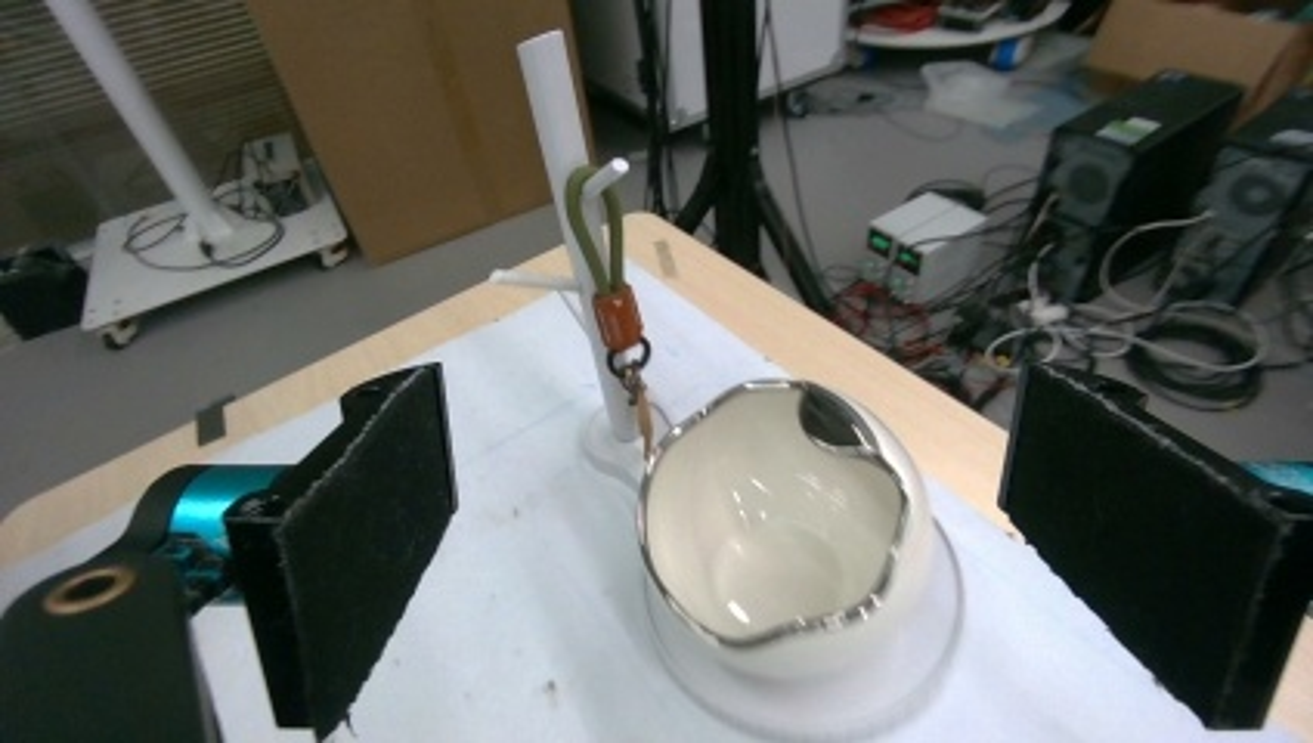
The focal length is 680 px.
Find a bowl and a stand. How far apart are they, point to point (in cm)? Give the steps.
Bowl: pixel (785, 521), depth ≈ 34.6 cm
Stand: pixel (732, 190), depth ≈ 144.1 cm
Gap across the image ≈ 47.3 cm
Depth gap = 144.1 - 34.6 = 109.5 cm
Straight-line distance = √(gap across the image² + depth gap²) = √(47.3² + 109.5²) = 119.3 cm
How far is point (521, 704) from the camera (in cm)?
33.7
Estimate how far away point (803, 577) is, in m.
0.314
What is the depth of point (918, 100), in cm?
235.7
